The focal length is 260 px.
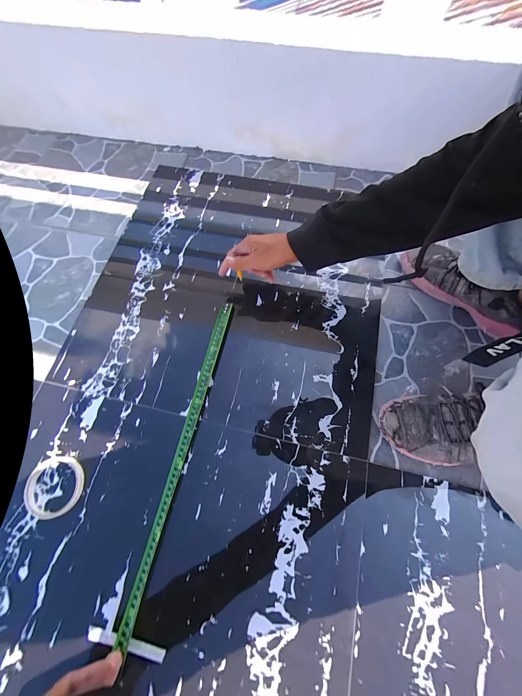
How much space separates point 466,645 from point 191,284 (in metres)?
0.716

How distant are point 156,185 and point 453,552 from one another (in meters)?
0.939

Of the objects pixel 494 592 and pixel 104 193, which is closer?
pixel 494 592

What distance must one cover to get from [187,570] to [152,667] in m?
0.103

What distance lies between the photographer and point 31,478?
41.9 cm

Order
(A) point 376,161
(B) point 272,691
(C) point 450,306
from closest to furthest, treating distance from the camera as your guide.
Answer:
1. (B) point 272,691
2. (C) point 450,306
3. (A) point 376,161

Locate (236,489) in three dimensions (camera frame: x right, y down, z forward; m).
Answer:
(-0.040, 0.228, 0.415)

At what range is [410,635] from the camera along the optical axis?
1.146ft

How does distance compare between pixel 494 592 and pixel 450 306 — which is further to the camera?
pixel 450 306

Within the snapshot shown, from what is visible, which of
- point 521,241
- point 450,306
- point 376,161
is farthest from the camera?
point 376,161

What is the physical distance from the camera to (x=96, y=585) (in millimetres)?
369

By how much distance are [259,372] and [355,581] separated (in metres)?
0.336

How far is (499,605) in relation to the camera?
35.7 cm

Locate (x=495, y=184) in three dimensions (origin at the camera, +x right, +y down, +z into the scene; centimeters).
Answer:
(25.6, -17.8, 28.1)

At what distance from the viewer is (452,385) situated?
46.9cm

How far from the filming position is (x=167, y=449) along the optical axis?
43.4cm

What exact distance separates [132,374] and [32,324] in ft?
0.861

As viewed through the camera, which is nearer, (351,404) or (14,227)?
(351,404)

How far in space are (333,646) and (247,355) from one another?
43.0cm

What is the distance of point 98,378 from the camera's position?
18.94 inches

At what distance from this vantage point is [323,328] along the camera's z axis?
50.7 centimetres

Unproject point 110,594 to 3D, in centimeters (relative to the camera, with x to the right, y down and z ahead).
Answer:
(-21.4, 35.1, 36.6)

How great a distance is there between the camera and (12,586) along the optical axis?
37.1 cm
